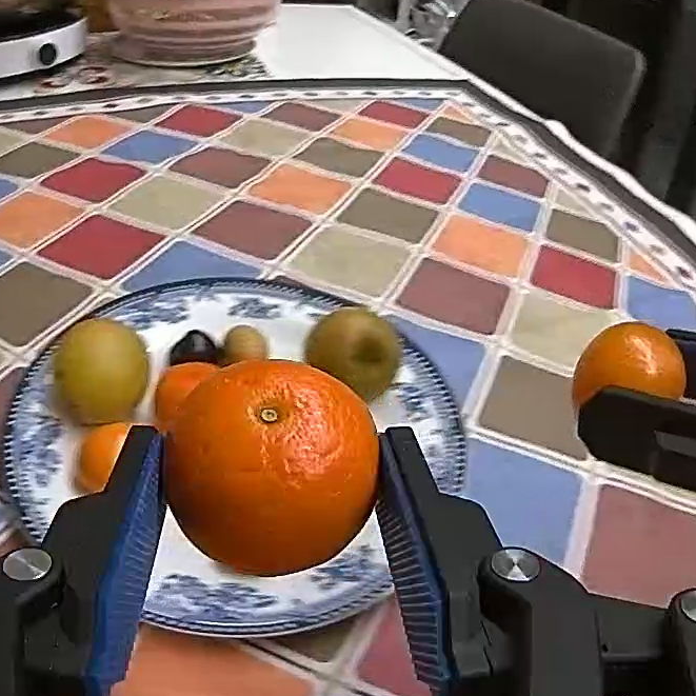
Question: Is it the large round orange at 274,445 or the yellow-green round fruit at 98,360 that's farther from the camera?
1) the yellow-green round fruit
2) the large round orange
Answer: 1

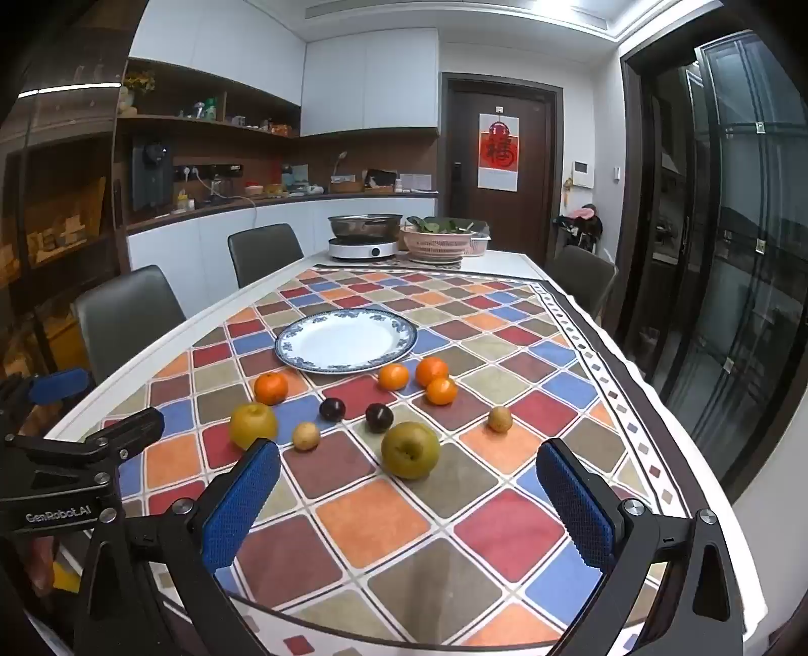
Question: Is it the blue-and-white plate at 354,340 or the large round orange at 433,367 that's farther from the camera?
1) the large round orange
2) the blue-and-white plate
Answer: 2

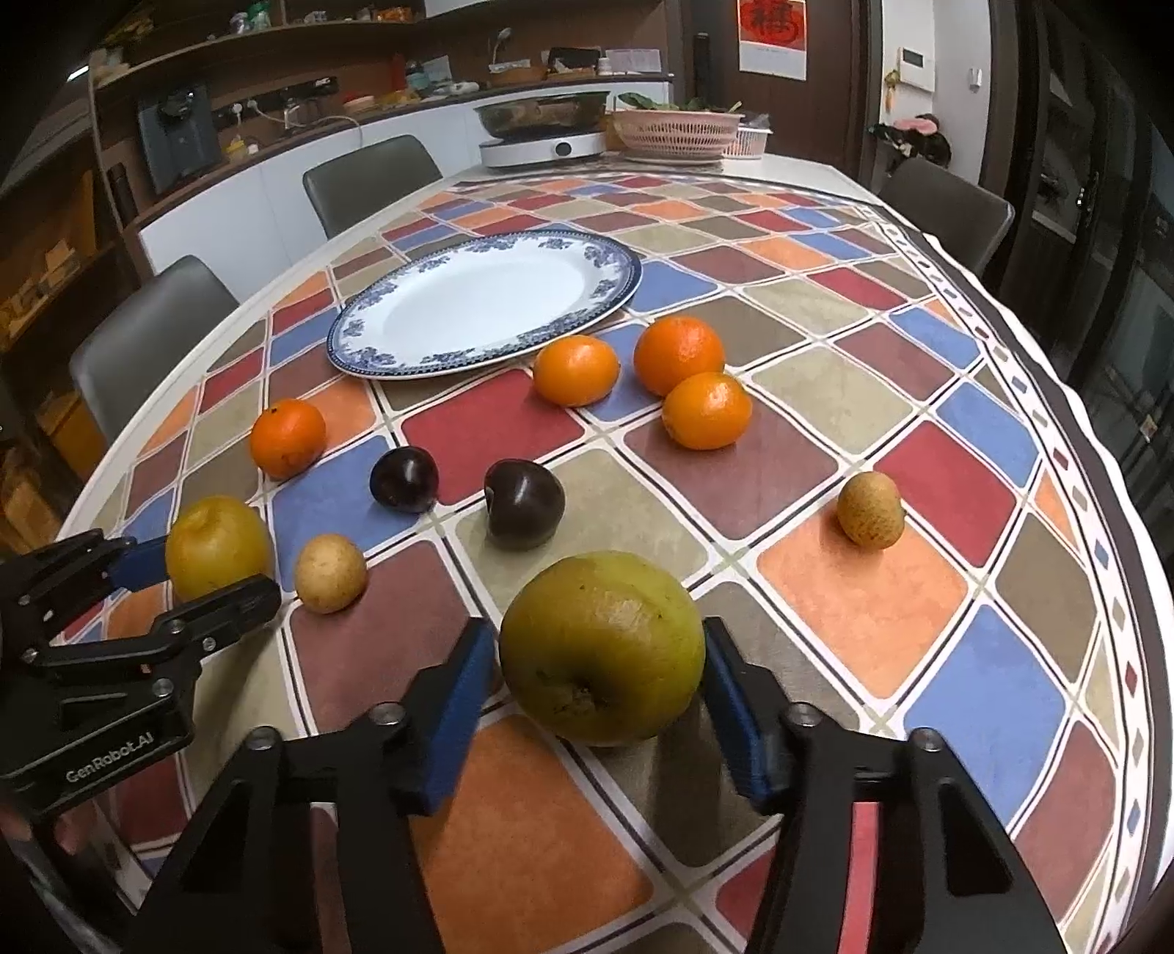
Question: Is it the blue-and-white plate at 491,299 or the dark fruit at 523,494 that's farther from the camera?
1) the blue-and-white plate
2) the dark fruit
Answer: 1

